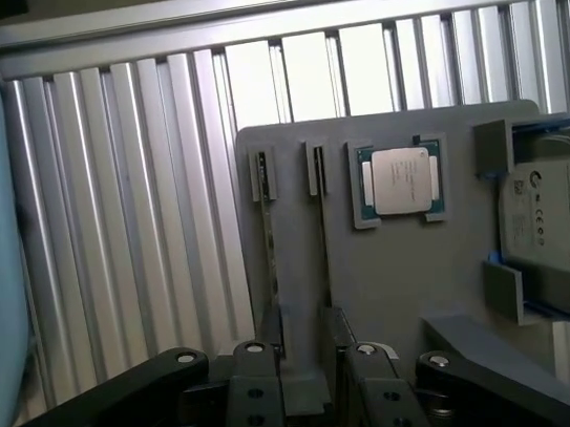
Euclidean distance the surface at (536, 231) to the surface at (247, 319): 19.4 cm
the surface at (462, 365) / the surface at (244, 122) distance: 22.4 cm
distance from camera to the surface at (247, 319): 30.0 cm
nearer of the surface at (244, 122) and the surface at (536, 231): The surface at (536, 231)
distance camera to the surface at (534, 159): 24.4 cm
